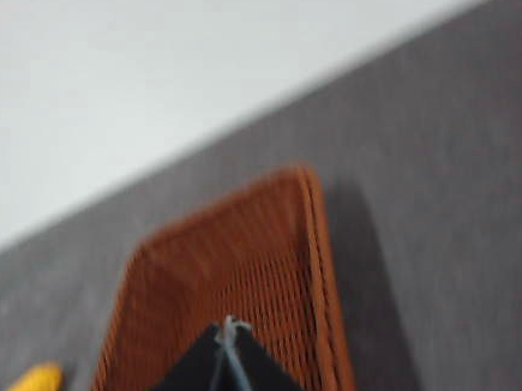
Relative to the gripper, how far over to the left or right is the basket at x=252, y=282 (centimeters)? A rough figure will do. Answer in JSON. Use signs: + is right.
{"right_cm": 2}
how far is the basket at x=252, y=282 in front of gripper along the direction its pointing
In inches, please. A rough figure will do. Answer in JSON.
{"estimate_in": 12}
